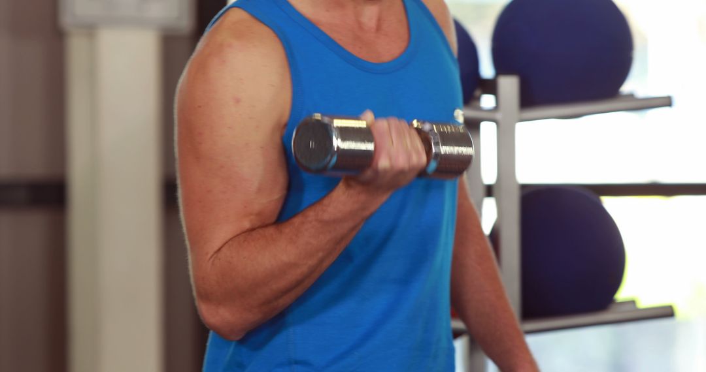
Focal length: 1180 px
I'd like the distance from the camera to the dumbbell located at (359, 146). 1346 mm
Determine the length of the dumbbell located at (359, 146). 210 mm
